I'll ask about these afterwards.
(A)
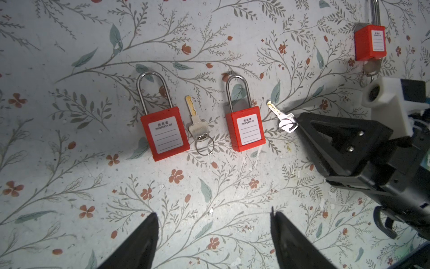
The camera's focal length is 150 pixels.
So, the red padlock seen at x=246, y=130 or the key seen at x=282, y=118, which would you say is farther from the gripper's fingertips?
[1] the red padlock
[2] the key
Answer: 2
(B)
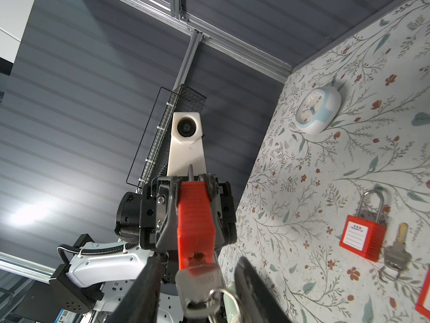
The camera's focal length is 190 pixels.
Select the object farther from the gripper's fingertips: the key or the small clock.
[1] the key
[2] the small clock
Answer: 2
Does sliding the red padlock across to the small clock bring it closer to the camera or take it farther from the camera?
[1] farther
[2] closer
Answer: 1
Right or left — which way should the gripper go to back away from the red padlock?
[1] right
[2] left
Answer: 2
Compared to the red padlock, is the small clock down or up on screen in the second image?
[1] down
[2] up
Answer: 2
